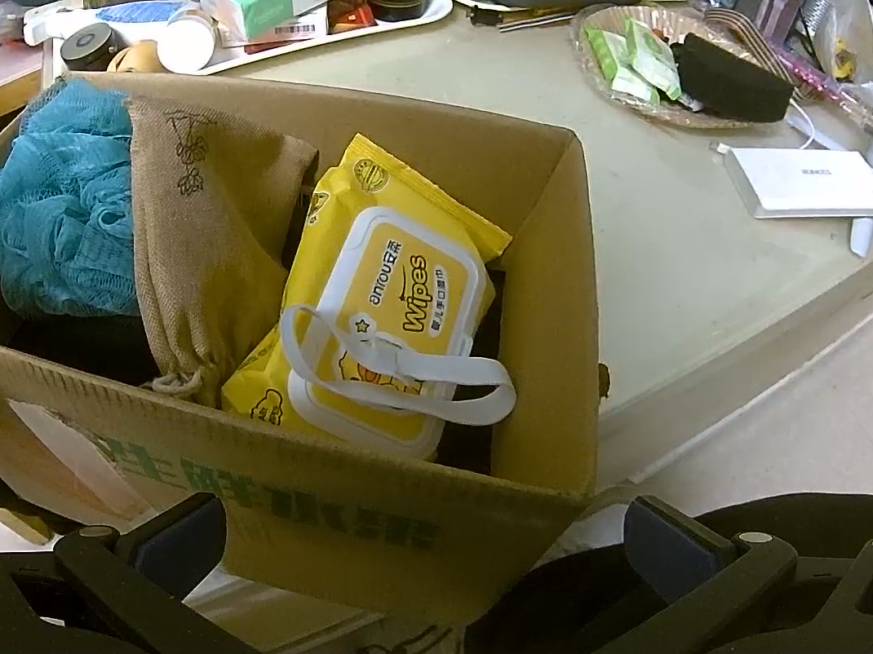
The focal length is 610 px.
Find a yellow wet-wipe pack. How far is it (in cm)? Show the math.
Location: (387, 295)
Endpoints: (290, 271), (507, 372)
Size in the image = √((507 − 290)² + (372 − 271)²) = 239 px
Real size ≈ 9.1 cm
Depth = focal length × real size ÷ size in the image = 610 × 9.1 ÷ 239 = 23.2 cm
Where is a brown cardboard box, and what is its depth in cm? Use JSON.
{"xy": [329, 519], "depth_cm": 17.9}
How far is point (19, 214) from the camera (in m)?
0.202
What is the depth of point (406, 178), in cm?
26.0
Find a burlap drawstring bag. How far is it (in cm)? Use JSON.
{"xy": [215, 181], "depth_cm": 20.5}
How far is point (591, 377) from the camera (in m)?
0.168
